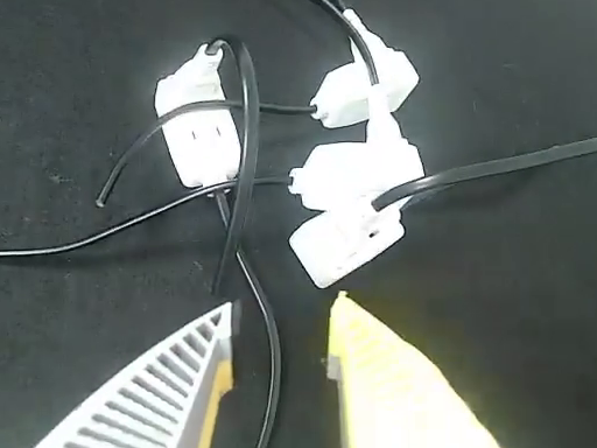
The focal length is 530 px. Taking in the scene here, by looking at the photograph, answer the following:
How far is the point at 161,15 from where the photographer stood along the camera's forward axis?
0.273 meters

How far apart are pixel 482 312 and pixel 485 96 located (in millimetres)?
132

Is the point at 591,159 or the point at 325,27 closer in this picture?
the point at 325,27

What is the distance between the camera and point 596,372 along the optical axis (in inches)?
11.21

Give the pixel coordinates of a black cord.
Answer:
(276, 362)

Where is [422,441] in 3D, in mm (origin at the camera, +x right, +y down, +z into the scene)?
(19, 34, 83)

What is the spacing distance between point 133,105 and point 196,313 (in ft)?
0.343

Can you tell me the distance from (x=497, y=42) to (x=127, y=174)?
245mm

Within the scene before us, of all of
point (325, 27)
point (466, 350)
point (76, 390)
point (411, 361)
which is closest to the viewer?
point (411, 361)

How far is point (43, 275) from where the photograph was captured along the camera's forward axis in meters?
0.214

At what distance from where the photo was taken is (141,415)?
0.088m

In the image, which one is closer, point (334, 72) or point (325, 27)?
point (334, 72)

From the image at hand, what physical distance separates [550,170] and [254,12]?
19.3 centimetres

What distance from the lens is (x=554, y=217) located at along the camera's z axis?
311 mm

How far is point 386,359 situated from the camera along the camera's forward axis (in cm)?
10.4

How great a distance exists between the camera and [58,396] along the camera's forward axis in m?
0.202

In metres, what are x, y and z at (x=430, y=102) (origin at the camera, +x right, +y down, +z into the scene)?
(0.075, -0.070, 0.311)

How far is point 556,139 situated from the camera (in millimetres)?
332
